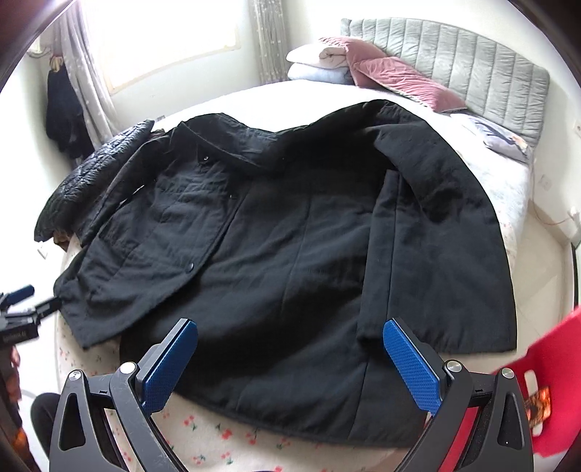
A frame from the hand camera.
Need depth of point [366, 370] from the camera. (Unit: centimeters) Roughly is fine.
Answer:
About 17 cm.
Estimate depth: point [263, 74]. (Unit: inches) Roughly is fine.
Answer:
Roughly 60 in from the viewpoint.
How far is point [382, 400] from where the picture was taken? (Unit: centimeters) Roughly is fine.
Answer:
The depth is 15 cm.
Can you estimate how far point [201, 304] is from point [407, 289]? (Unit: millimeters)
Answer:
I get 220 mm.
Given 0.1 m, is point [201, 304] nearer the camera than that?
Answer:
no
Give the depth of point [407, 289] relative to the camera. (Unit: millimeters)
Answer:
Point [407, 289] sits about 215 mm away.
